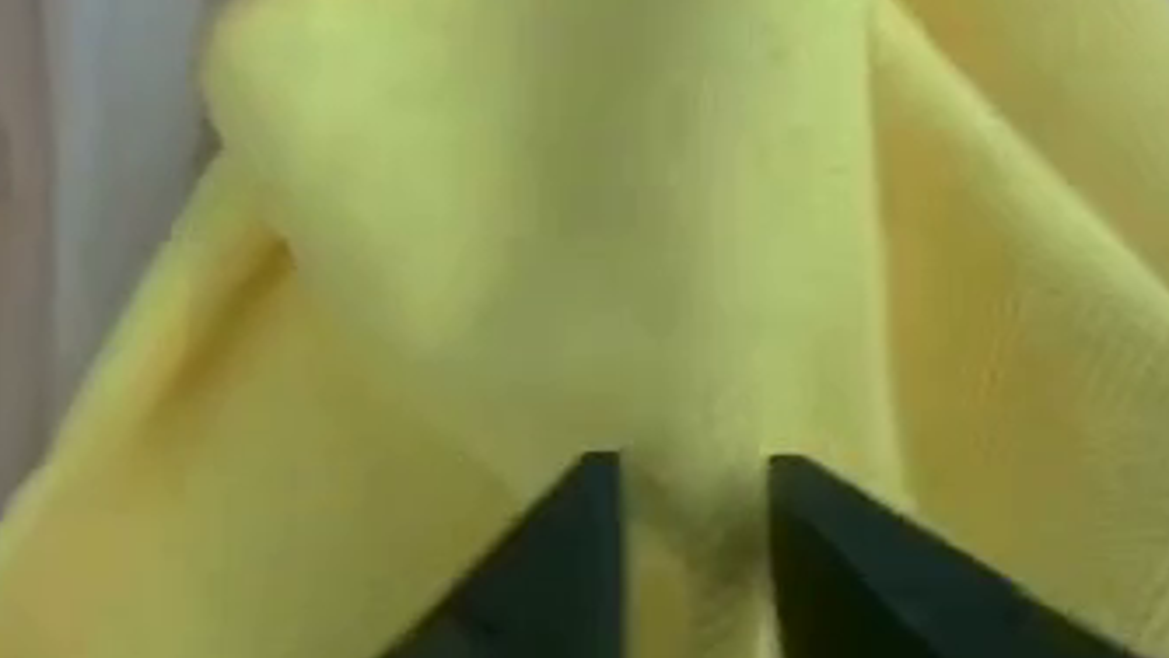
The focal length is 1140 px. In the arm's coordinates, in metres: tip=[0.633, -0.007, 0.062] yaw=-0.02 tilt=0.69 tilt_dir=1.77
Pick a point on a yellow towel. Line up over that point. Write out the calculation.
Yellow towel: at (705, 208)
Going straight down, the gripper lands at: (736, 524)
Gap right in the picture ≈ -0.003 m
Gap up in the picture ≈ 0.039 m
Picture right, in the arm's axes = (cos(yaw), sin(yaw)) = (cos(-0.02), sin(-0.02)) = (1.000, -0.020)
Picture up, in the arm's axes = (-sin(yaw), cos(yaw)) = (0.020, 1.000)
Move = gap right · picture right + gap up · picture up = -0.003 · (1.000, -0.020) + 0.039 · (0.020, 1.000) = (-0.002, 0.039) m
New position = tip + move = (0.633, -0.007) + (-0.002, 0.039) = (0.631, 0.032) m
Length of the move = √((-0.002)² + 0.039²) = 0.039 m
Already lined up (within 0.02 m)? 0.039 ≥ 0.02, so no
